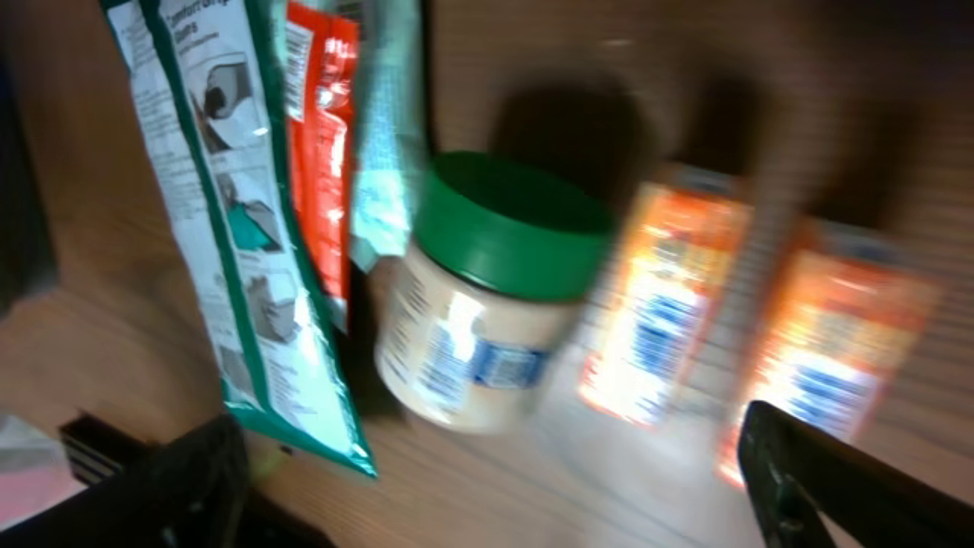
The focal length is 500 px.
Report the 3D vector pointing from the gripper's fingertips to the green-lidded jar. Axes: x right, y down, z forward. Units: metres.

(0.008, -0.046, 0.042)

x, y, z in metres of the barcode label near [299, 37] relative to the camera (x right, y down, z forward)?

(-0.065, -0.083, 0.173)

